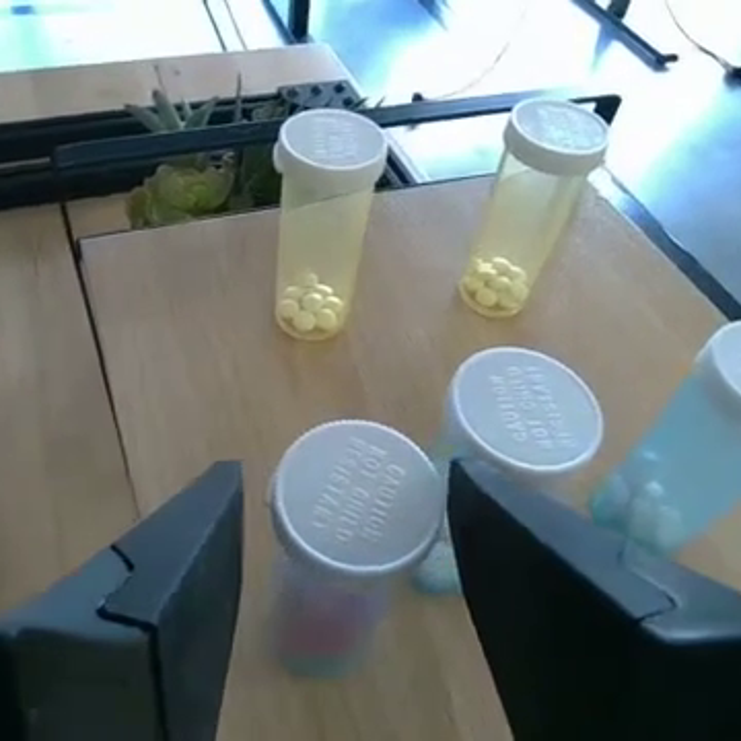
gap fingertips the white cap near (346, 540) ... 14 millimetres.
